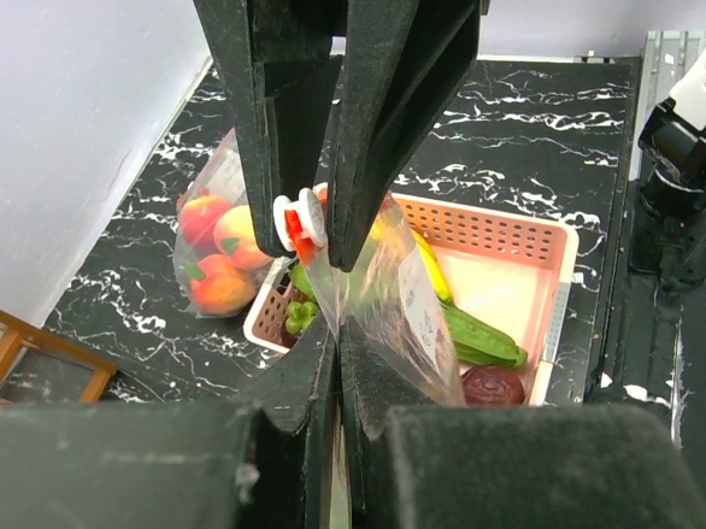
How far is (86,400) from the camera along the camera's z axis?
56.8 centimetres

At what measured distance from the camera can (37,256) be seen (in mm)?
667

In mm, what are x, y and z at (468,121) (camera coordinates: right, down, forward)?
(163, -204, 673)

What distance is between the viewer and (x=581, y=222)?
55.5 cm

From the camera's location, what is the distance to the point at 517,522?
2.9 cm

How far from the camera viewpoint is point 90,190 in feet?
2.388

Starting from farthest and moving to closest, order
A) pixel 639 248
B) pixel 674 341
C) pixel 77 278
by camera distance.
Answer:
pixel 77 278
pixel 639 248
pixel 674 341

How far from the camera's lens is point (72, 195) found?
2.305 ft

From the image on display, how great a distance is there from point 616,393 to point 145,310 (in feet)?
1.875

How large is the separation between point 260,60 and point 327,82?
4.3 centimetres

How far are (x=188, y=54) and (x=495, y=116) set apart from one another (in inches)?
22.65

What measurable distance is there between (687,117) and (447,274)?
0.269 m

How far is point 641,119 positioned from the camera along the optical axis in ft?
1.978

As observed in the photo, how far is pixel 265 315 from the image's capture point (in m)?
0.507

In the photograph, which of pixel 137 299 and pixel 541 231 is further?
pixel 137 299

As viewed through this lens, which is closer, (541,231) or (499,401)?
(499,401)

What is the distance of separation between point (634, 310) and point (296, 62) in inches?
19.27

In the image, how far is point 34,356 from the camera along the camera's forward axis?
0.641 m

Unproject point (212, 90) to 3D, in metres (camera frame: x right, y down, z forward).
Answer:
(-0.254, -0.314, 0.846)

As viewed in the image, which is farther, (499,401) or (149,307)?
(149,307)

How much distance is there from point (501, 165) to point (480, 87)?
155 mm

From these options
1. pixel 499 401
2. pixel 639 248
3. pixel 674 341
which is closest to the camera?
pixel 499 401

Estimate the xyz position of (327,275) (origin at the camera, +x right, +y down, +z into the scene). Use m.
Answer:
(-0.007, 0.003, 0.130)
